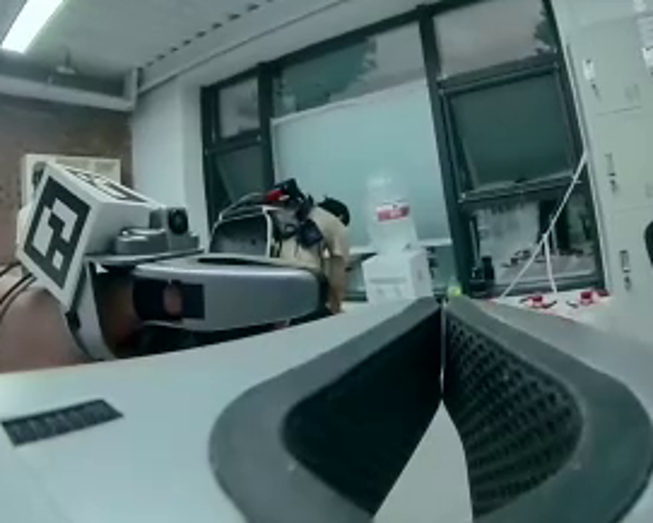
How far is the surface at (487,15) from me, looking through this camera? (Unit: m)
1.95 metres.
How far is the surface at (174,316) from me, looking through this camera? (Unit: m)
0.22 metres.
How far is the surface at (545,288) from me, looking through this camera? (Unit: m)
2.12 metres.
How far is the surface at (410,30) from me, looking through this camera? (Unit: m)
2.29 metres.
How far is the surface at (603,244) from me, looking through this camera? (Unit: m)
1.65 metres.
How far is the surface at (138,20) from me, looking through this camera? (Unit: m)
2.69 metres.
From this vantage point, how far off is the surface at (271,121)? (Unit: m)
3.25 metres.
